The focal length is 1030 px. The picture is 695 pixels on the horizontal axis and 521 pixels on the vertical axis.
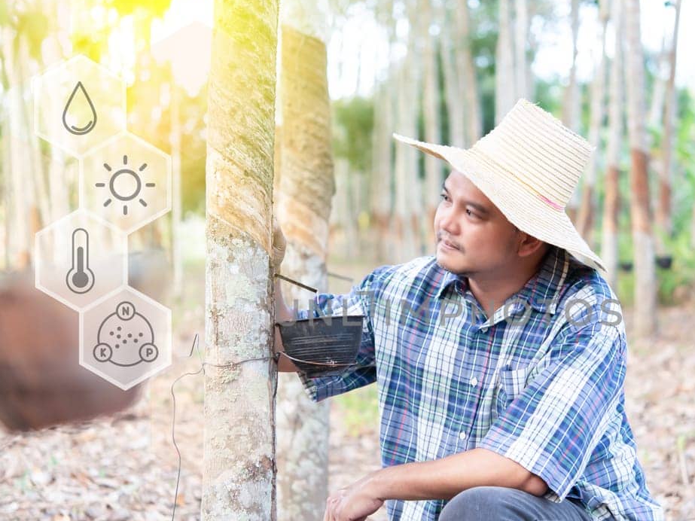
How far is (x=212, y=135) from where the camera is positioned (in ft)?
7.63

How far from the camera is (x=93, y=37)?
13.6 feet

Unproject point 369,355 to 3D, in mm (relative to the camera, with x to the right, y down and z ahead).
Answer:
(62, 267, 2875)

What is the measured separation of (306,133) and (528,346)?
1.65 metres

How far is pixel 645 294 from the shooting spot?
1063cm

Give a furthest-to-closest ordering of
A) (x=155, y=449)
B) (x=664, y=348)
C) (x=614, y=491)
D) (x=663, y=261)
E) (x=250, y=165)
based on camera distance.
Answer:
(x=663, y=261), (x=664, y=348), (x=155, y=449), (x=614, y=491), (x=250, y=165)

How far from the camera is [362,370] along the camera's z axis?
9.53ft

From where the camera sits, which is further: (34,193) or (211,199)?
(34,193)

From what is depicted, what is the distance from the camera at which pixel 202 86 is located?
1143 centimetres

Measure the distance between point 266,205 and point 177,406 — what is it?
6598 mm

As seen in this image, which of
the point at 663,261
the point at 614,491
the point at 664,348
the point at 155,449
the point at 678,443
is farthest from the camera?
the point at 663,261

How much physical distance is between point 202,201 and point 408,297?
19.5 meters

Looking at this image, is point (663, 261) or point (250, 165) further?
point (663, 261)

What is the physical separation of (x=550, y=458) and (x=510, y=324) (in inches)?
16.7

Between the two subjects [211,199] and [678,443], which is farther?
[678,443]

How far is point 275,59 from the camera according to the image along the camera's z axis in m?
2.37

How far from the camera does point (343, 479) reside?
5.83 meters

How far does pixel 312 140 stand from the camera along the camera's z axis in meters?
4.04

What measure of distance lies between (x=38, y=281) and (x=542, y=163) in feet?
5.26

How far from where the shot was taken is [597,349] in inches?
101

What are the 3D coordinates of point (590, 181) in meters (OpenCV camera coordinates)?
(3.44, -1.12, 14.36)

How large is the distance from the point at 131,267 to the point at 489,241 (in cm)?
115

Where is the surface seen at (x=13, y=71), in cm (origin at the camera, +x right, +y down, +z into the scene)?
(-302, -170, 977)
